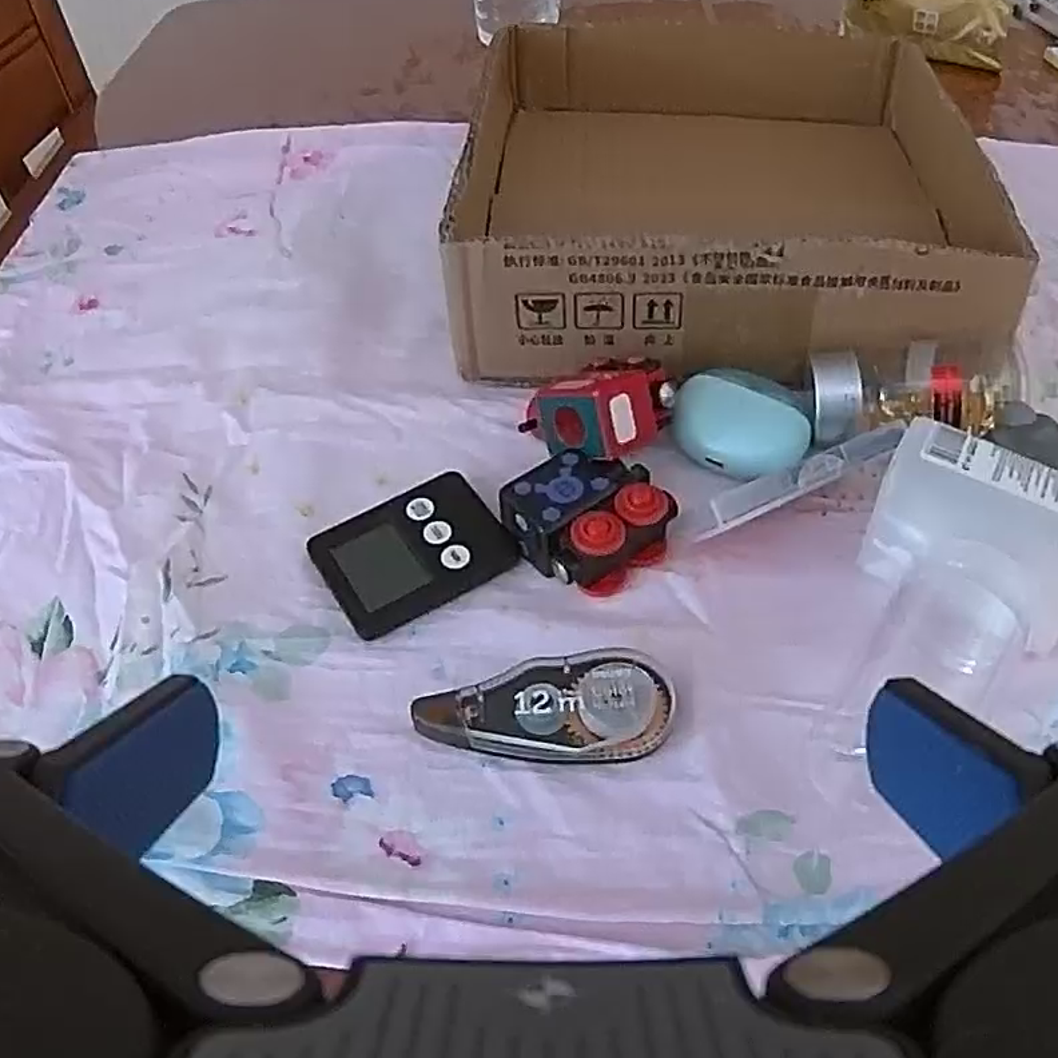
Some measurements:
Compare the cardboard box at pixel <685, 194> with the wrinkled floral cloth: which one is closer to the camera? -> the wrinkled floral cloth
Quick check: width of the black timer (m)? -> 0.068 meters
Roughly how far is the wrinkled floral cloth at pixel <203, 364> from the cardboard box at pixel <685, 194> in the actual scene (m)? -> 0.268 meters
